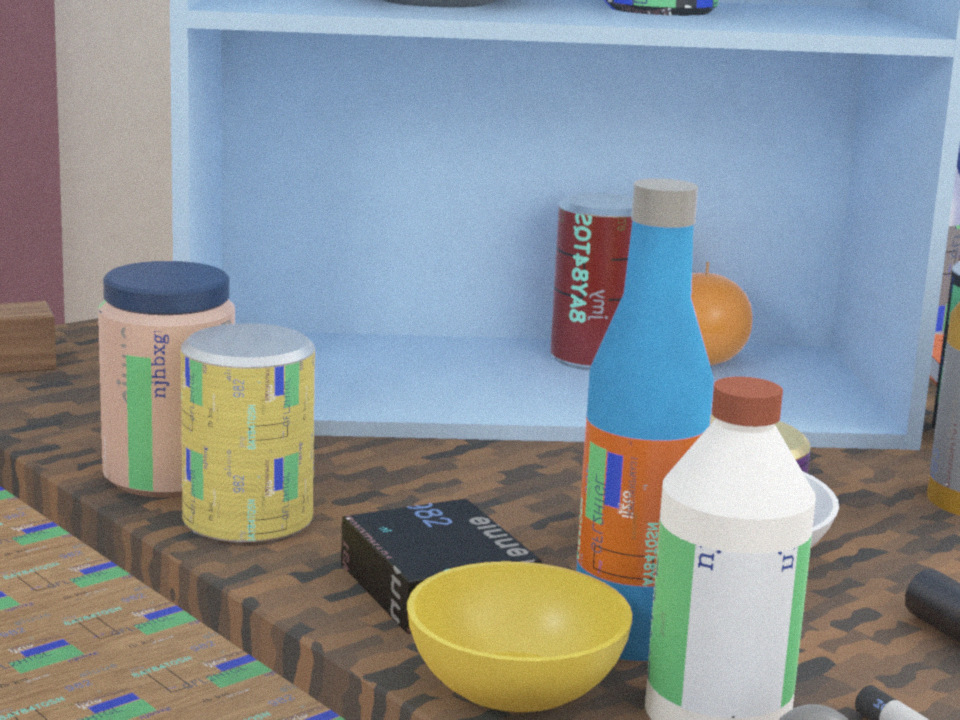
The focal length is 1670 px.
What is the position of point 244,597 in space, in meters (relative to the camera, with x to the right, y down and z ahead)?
(-0.122, 0.123, 0.867)

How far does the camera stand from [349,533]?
89.3 centimetres

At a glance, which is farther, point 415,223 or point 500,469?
point 415,223

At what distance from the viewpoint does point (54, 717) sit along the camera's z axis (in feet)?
6.483

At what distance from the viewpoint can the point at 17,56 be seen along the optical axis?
2.999m

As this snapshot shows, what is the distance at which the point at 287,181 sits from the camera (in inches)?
49.61

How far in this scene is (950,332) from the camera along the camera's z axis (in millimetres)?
1010

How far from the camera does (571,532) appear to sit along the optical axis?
96.7 centimetres

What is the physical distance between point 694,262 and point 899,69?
22.2 cm

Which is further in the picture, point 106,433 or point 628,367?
point 106,433

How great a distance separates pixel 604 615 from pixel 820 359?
1.775 feet

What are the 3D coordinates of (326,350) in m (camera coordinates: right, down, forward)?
(-0.115, -0.007, 1.253)

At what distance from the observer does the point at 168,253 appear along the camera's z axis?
3399 millimetres

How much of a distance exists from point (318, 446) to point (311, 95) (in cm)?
29.8

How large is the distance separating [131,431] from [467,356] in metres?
0.342

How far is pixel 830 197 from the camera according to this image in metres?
1.284

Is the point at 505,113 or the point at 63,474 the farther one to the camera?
the point at 505,113
